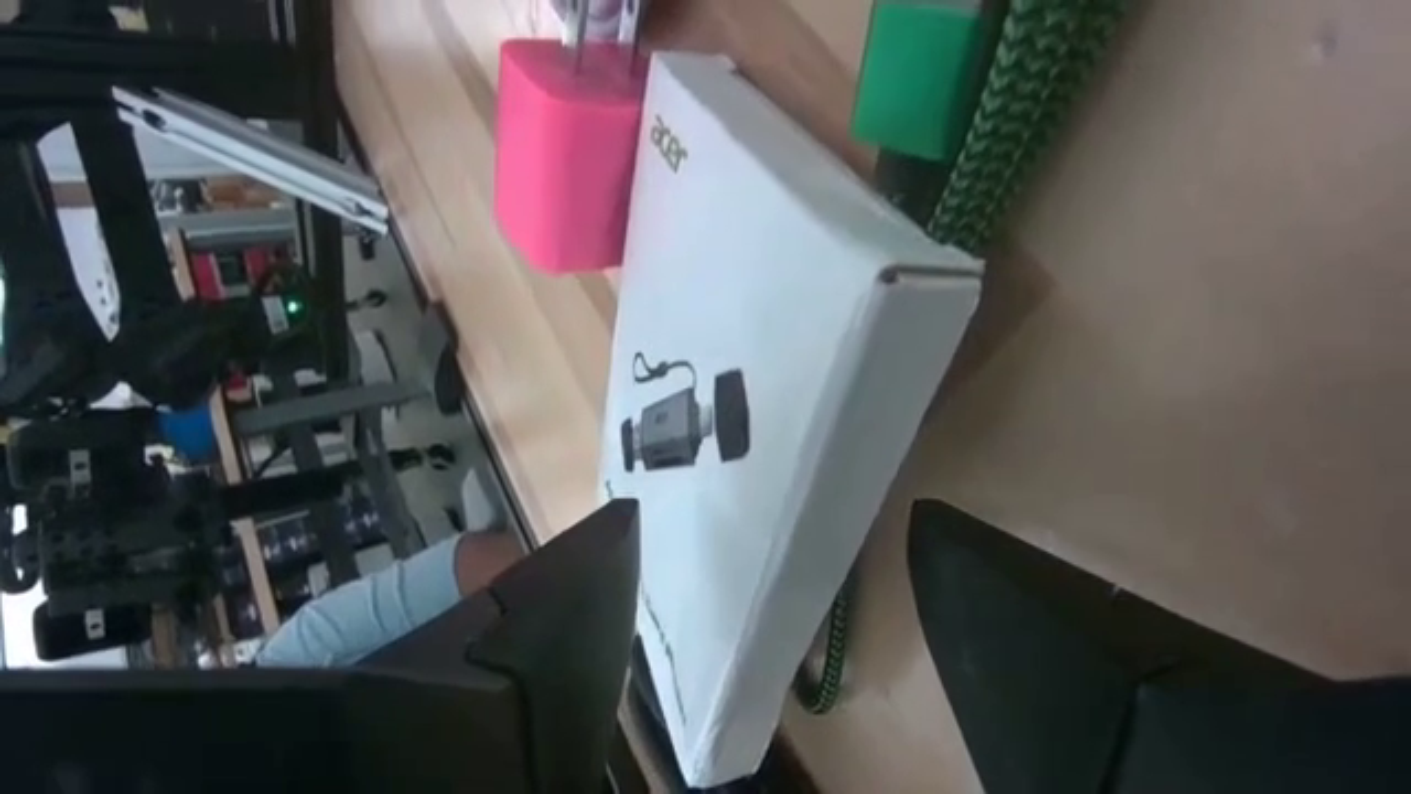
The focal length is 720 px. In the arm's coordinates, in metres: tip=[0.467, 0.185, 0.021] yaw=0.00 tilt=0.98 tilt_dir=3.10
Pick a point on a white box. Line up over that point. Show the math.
White box: at (796, 305)
Going straight down, the gripper lands at: (776, 523)
Gap right in the image: about 0.007 m
Gap up in the image: about 0.035 m
Image right, in the arm's axes = (cos(yaw), sin(yaw)) = (cos(0.00), sin(0.00)) = (1.000, 0.000)
Image up, in the arm's axes = (-sin(yaw), cos(yaw)) = (0.000, 1.000)
Move = gap right * image right + gap up * image up = 0.007 * (1.000, 0.000) + 0.035 * (0.000, 1.000) = (0.007, 0.035) m
New position = tip + move = (0.467, 0.185) + (0.007, 0.035) = (0.474, 0.220) m
Length of the move = sqrt(0.007^2 + 0.035^2) = 0.036 m
Lined up already (within 0.02 m)? 0.036 >= 0.02, so no
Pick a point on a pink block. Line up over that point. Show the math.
Pink block: at (569, 111)
Going straight down, the gripper lands at: (776, 523)
Gap right in the image: about -0.060 m
Gap up in the image: about 0.061 m
Image right, in the arm's axes = (cos(yaw), sin(yaw)) = (cos(0.00), sin(0.00)) = (1.000, 0.000)
Image up, in the arm's axes = (-sin(yaw), cos(yaw)) = (0.000, 1.000)
Move = gap right * image right + gap up * image up = -0.060 * (1.000, 0.000) + 0.061 * (0.000, 1.000) = (-0.060, 0.061) m
New position = tip + move = (0.467, 0.185) + (-0.060, 0.061) = (0.407, 0.246) m
Length of the move = sqrt((-0.060)^2 + 0.061^2) = 0.086 m
Lined up already (within 0.02 m)? 0.086 >= 0.02, so no
